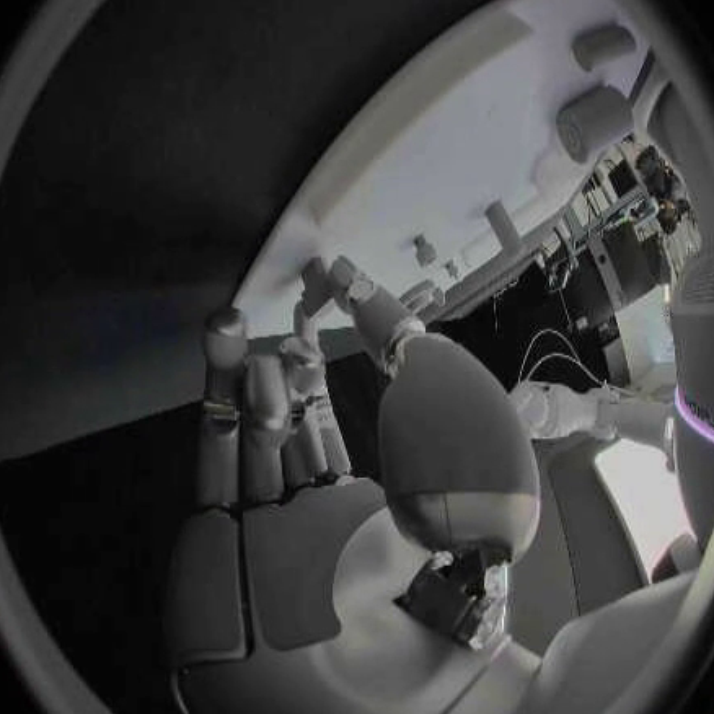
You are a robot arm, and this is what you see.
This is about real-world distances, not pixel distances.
How far would I have to move to get from pixel (349, 212) to pixel (289, 180) in a straight line? -> 0.028 meters
Give me the range from the camera to pixel (405, 258). -> 0.150 meters
please estimate depth for pixel (289, 180) -> 0.078 meters
depth from camera for pixel (385, 194) -> 0.083 meters
how about pixel (333, 219), is it farther than 0.04 meters from the camera -> yep
Pixel (295, 222) is how far from the camera? -> 0.092 meters
How far is pixel (251, 238) from where the picture was taken? -> 0.094 meters
From the camera, how far is pixel (349, 212)? -> 0.083 meters
